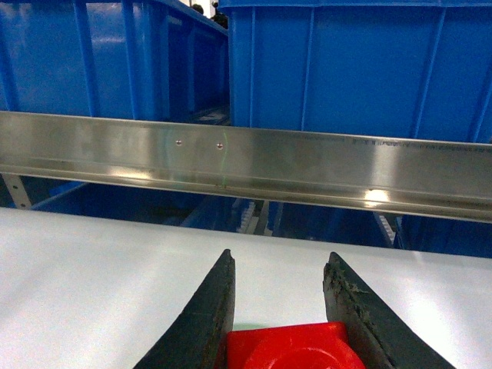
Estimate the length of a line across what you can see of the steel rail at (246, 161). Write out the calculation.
True size ≈ 9.6 cm
Edges: (244, 196), (248, 128)
Size in the image = √((248 − 244)² + (196 − 128)²) = 68 px
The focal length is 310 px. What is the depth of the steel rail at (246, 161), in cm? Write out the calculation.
Depth = focal length × true size ÷ size in the image = 310 × 9.6 ÷ 68 = 43.8 cm
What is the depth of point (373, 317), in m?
0.068
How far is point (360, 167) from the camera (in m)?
0.385
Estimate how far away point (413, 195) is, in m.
0.394
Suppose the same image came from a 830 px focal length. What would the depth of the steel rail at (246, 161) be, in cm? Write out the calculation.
Depth = focal length × true size ÷ size in the image = 830 × 9.6 ÷ 68 = 117.2 cm
